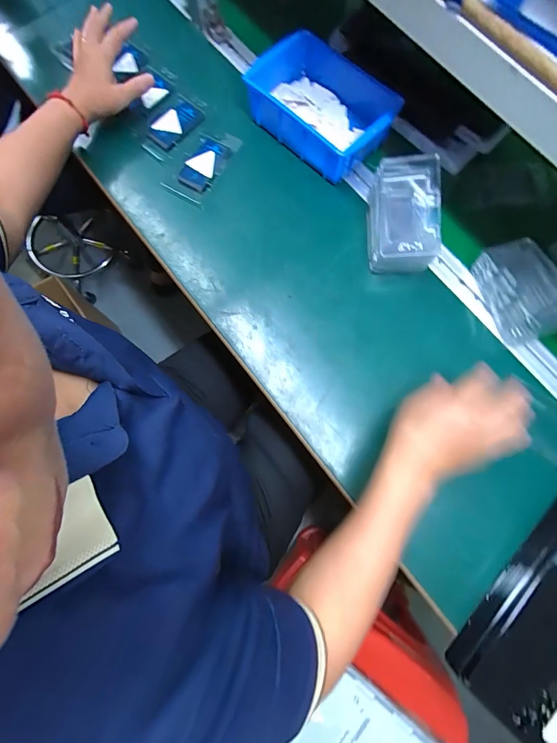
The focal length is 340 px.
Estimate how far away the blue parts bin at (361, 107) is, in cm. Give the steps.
Opposite edges: (259, 56), (374, 149)
True size ≈ 22.9 cm
Size in the image = √((374 − 259)² + (149 − 56)²) = 148 px
Depth = focal length × true size / size in the image = 340 × 22.9 / 148 = 52.6 cm
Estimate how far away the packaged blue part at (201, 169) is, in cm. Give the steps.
Opposite edges: (228, 134), (183, 199)
True size ≈ 12.5 cm
Size in the image = √((228 − 183)² + (199 − 134)²) = 79 px
Depth = focal length × true size / size in the image = 340 × 12.5 / 79 = 53.8 cm
